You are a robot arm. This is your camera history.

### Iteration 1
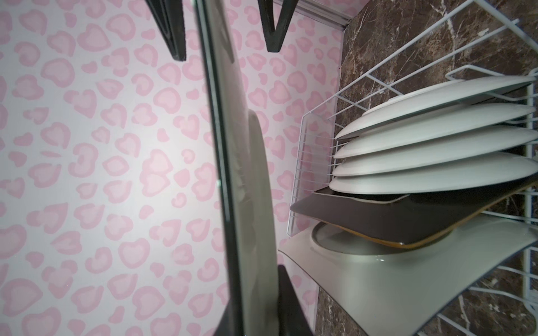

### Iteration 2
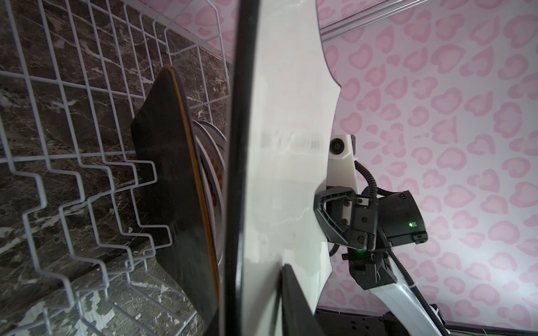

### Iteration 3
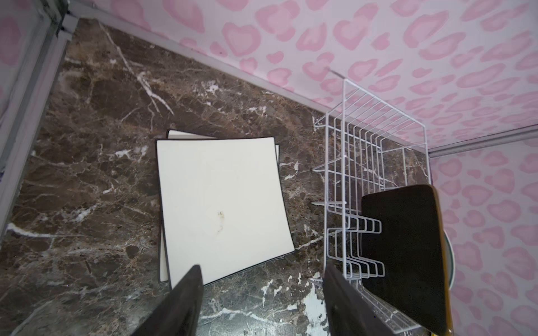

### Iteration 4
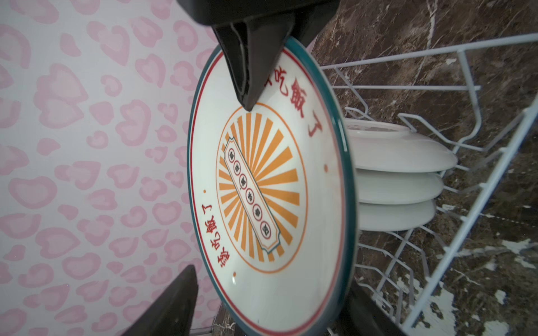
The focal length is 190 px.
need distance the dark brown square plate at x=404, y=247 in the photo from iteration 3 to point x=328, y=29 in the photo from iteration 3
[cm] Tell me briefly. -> Roughly 38.9 cm.
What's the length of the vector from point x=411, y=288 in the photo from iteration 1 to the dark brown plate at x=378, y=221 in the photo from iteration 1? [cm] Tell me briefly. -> Best guess: 4.9 cm.
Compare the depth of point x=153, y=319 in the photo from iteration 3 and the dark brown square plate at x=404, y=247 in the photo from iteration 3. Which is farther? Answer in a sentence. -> That's the dark brown square plate at x=404, y=247 in the photo from iteration 3.
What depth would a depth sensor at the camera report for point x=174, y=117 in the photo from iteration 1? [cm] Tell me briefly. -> Roughly 53.7 cm.
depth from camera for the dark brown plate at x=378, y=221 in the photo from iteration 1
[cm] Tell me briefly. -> 15.9 cm from the camera.
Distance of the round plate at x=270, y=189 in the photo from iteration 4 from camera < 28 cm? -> Yes
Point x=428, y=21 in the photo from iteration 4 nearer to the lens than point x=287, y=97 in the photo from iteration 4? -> No
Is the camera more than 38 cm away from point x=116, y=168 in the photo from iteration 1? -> Yes
